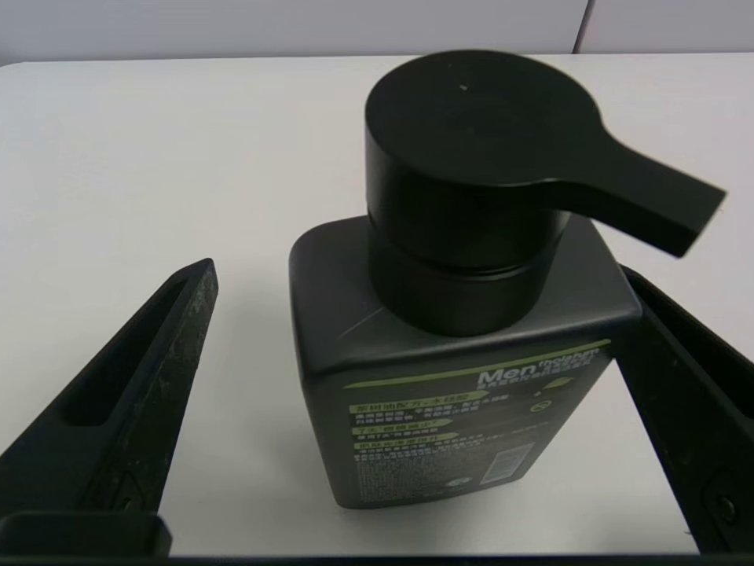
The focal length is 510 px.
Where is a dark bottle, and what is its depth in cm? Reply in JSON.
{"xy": [466, 307], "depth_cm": 8.1}
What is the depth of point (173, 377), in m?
0.093
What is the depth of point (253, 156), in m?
0.284
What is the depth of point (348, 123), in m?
0.300
